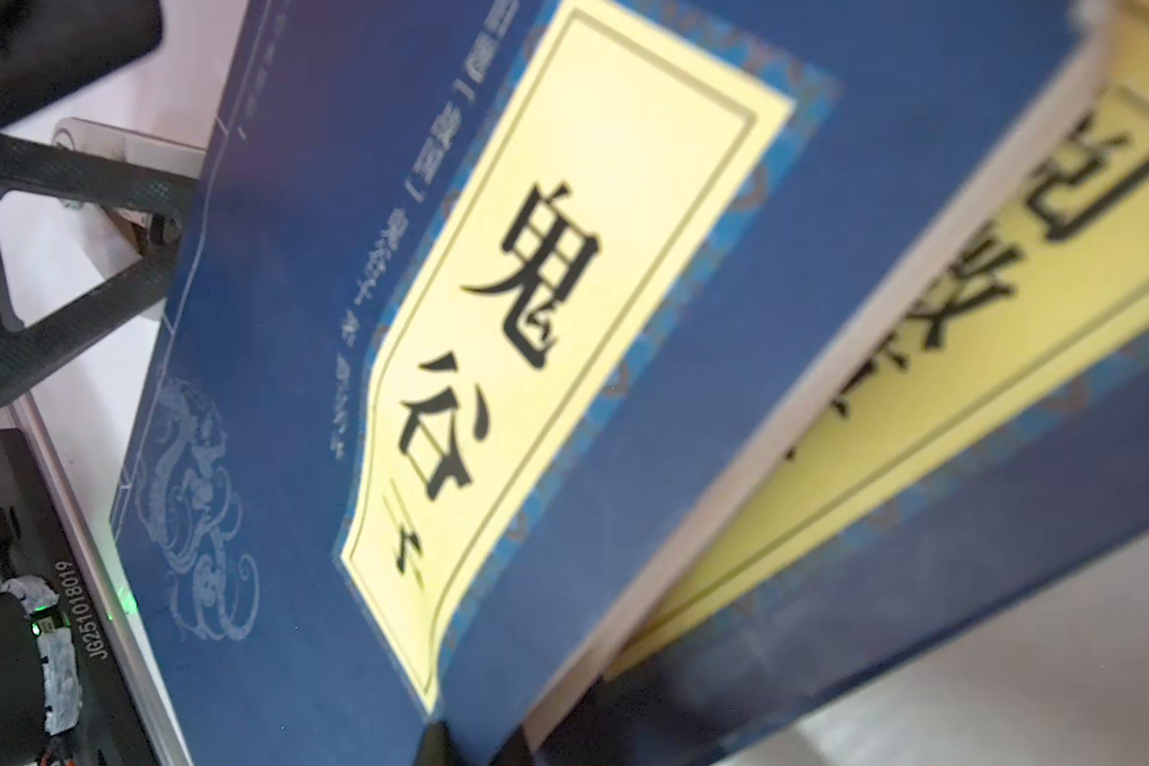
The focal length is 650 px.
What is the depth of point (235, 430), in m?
0.148
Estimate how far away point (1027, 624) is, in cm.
8.5
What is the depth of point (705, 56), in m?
0.070
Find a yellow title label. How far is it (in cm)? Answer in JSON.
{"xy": [630, 139], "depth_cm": 7.7}
